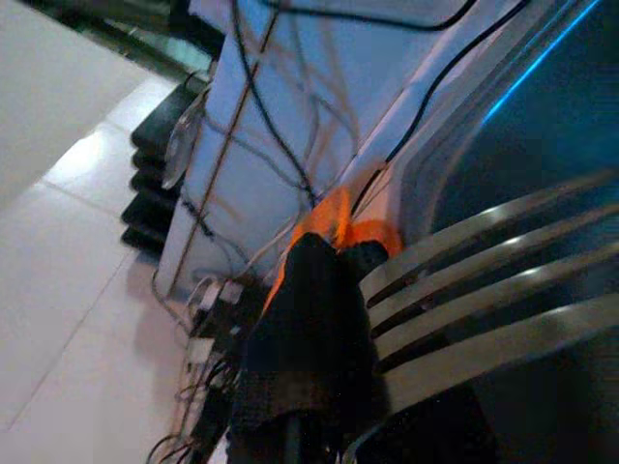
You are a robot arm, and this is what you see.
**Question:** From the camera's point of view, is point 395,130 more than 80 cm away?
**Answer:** No

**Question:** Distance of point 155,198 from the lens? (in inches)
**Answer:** Approx. 28.2 in

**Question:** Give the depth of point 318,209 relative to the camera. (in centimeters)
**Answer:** Approx. 46.3 cm

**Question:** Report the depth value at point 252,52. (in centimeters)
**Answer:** Approx. 40.3 cm

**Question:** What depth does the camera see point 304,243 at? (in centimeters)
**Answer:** Approx. 9.0 cm

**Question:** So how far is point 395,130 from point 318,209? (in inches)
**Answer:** Approx. 5.0 in

